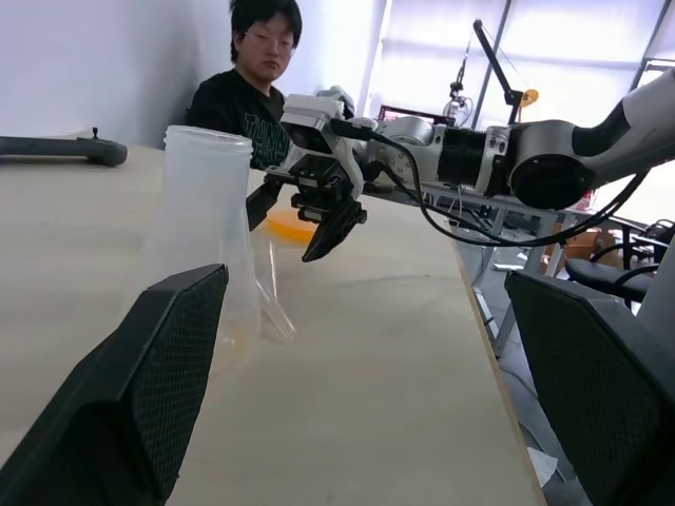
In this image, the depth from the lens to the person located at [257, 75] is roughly 115 cm.
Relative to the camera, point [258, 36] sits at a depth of 109 cm.
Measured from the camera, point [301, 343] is 28 cm away.
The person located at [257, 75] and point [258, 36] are 10 cm apart.
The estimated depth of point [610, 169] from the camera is 36 cm.
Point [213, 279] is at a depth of 9 cm.
